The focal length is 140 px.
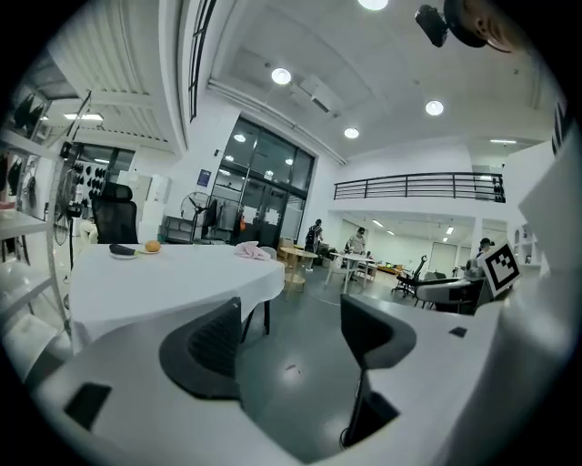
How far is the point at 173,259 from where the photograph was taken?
1.840 ft

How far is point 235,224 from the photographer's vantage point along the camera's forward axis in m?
3.961

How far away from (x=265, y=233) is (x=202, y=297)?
4.341 m

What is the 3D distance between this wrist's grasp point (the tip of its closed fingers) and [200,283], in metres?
0.513

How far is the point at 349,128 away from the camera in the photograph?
3.725 meters

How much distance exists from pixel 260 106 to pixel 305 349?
5.612 metres

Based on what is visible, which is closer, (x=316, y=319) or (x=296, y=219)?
(x=316, y=319)

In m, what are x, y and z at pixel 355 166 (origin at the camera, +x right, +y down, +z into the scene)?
(2.714, -2.821, 5.230)

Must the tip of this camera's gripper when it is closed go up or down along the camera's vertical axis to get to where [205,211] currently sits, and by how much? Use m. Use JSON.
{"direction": "up", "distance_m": 0.601}

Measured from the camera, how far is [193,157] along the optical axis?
9.723ft

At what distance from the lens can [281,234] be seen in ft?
16.528

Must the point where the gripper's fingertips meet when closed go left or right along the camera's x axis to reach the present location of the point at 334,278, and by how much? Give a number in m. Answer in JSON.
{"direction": "right", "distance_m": 1.136}

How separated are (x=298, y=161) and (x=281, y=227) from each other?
2746mm

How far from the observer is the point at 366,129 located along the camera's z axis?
12.472 feet

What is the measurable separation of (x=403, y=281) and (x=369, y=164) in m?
4.392

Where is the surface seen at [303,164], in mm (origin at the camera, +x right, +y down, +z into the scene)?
(484, -2790, 5293)

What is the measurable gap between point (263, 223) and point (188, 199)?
2.380 meters

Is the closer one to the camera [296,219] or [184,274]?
[184,274]

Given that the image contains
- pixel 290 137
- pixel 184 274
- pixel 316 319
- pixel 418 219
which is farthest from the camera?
pixel 290 137

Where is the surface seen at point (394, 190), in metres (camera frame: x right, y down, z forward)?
(3.364, -1.358, 3.787)

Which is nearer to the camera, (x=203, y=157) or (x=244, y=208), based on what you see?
(x=203, y=157)

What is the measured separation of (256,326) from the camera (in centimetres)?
116.6

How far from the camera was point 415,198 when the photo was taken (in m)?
3.211

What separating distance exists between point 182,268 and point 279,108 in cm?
530.5

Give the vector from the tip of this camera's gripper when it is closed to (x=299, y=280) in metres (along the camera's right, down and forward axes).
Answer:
(0.114, 0.681, 1.886)

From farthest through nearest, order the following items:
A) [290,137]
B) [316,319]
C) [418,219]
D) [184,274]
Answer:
[290,137]
[418,219]
[316,319]
[184,274]

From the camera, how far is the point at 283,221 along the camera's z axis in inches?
197.11
